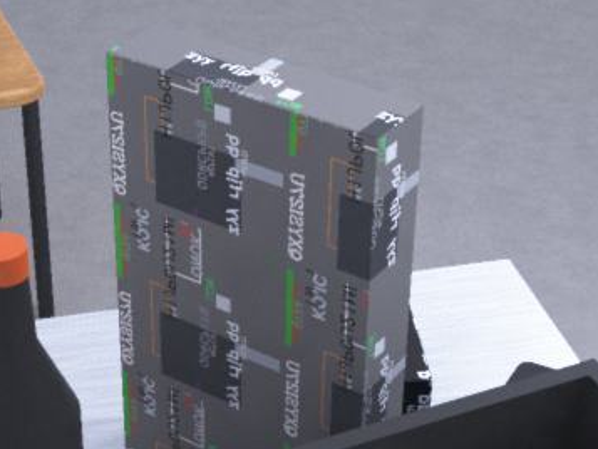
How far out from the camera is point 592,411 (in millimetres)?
1007

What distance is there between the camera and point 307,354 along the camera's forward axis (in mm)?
1037

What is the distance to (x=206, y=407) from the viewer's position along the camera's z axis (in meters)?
1.12

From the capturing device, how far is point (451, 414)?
96.4 centimetres

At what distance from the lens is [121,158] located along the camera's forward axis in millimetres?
1057

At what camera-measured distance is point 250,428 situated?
1.10m
